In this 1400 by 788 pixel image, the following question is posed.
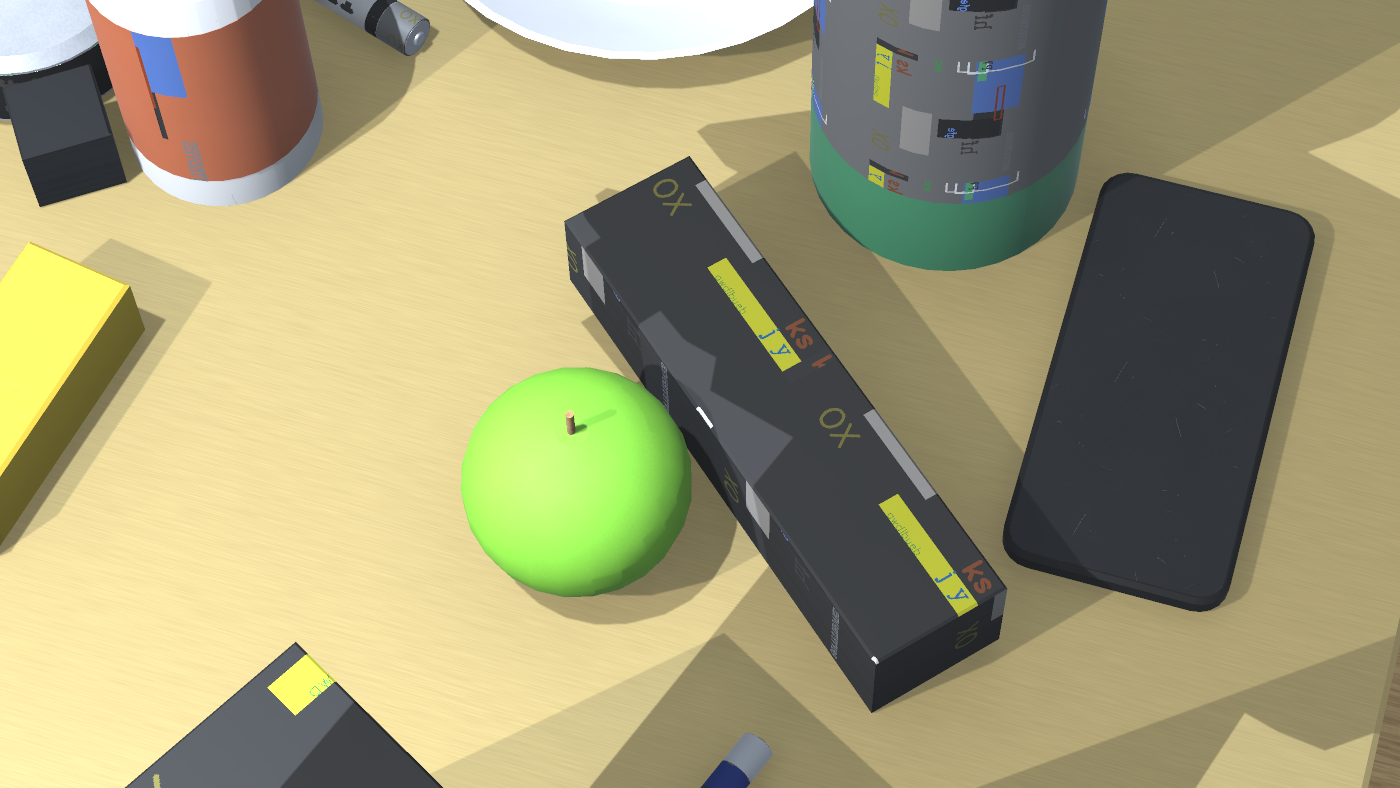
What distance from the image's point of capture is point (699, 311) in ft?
3.068

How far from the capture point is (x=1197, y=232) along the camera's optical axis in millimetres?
980

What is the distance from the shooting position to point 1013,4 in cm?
86.0

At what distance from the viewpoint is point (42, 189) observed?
3.256 ft

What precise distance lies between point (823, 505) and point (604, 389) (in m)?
0.073

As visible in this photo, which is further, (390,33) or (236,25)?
(390,33)

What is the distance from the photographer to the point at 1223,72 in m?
1.020

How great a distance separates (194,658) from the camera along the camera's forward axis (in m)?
0.922

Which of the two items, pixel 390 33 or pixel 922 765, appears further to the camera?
pixel 390 33

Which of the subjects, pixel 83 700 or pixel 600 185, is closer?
pixel 83 700

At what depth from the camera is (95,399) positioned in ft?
3.157

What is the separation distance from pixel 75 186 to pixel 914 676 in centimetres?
31.9

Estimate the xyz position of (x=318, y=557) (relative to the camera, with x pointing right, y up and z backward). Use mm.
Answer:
(-116, -50, -938)

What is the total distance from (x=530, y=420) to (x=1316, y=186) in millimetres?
282

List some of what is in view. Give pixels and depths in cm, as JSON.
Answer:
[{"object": "block", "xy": [64, 135], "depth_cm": 97.9}]

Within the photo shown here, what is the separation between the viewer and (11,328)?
3.098 feet

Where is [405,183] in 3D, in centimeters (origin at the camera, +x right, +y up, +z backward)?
(-9.6, 6.9, -100.3)

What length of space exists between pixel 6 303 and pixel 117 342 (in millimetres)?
36
